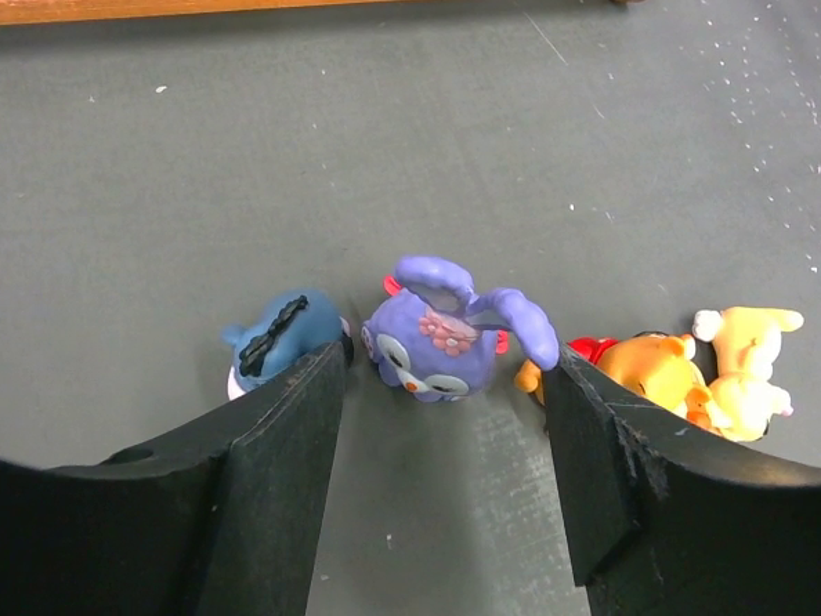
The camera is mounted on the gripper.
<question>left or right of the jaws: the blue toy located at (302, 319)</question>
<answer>Left, that's it.</answer>
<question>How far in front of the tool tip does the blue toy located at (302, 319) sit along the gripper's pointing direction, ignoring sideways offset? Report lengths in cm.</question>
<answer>Close to 0.6 cm.</answer>
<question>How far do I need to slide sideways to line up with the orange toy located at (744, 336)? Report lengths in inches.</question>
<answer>4.2 in to the right to line up with the orange toy located at (744, 336).</answer>
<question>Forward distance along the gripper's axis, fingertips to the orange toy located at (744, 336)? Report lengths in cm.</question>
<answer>Roughly 2.8 cm.</answer>
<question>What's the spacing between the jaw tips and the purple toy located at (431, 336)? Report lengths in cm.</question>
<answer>I'd put it at 1.0 cm.</answer>
